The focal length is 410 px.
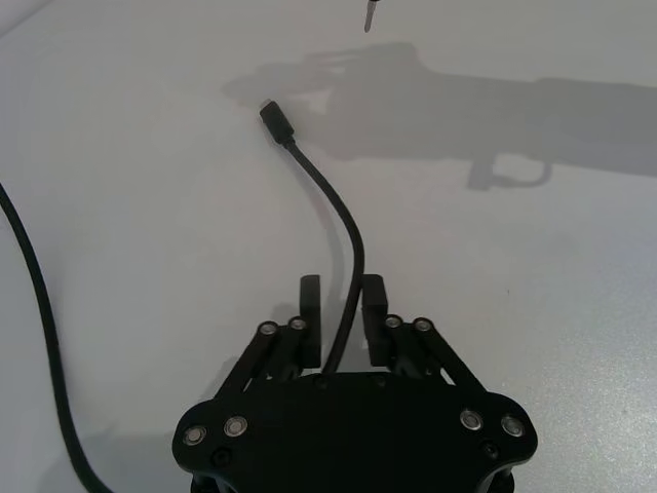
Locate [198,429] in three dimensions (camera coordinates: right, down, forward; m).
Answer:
(-0.032, 0.045, 0.099)

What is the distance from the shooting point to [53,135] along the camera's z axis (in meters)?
0.26

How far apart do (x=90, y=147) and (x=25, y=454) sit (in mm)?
179

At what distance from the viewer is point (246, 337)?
0.607 ft

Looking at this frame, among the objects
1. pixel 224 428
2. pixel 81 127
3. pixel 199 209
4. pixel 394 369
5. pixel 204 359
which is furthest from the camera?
pixel 81 127

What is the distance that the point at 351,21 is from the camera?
0.31 m

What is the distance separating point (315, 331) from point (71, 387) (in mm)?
117

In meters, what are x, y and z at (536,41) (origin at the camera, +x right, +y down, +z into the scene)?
(0.150, -0.148, 0.287)

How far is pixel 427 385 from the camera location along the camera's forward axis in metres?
0.11

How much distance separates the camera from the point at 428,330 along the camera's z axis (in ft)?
0.49

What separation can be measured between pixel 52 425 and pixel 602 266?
26.4cm

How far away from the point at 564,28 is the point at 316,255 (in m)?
0.26

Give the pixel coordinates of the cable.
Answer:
(329, 191)

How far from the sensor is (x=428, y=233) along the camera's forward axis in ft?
0.70

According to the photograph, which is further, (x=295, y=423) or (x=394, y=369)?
(x=394, y=369)

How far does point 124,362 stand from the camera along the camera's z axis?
0.595 feet

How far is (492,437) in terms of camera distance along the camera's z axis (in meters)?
0.10

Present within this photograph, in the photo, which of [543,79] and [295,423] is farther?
[543,79]
